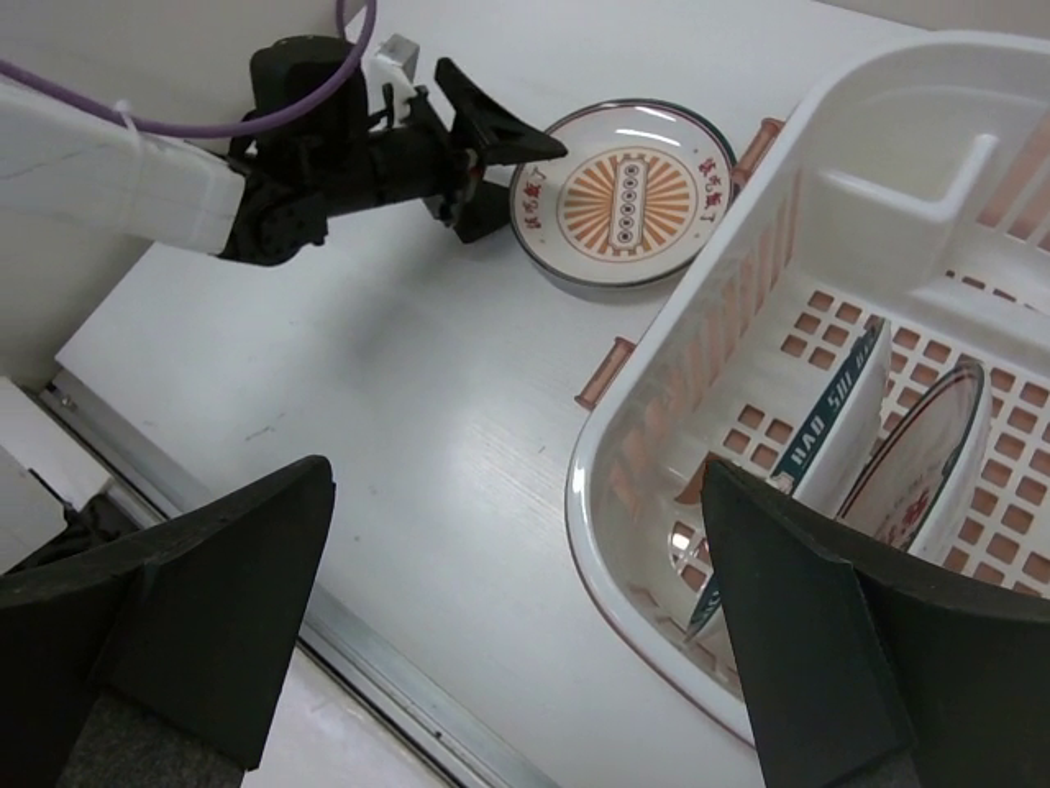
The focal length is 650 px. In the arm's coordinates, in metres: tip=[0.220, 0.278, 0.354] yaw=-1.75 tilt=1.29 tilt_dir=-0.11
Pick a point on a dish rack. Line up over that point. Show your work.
Dish rack: at (894, 204)
Going straight down, the gripper lands at: (611, 572)
Offset right in the picture ≈ 0.182 m
Offset up in the picture ≈ 0.228 m
Picture right, in the arm's axes = (cos(yaw), sin(yaw)) = (cos(-1.75), sin(-1.75)) = (-0.178, -0.984)
Picture up, in the arm's axes = (-sin(yaw), cos(yaw)) = (0.984, -0.178)
Move = offset right × picture right + offset up × picture up = 0.182 × (-0.178, -0.984) + 0.228 × (0.984, -0.178) = (0.192, -0.220) m
New position = tip + move = (0.220, 0.278) + (0.192, -0.220) = (0.412, 0.058) m
Distance to move = √(0.192² + (-0.220)²) = 0.292 m
Lined up before moving (within 0.02 m)? 0.292 ≥ 0.02, so no
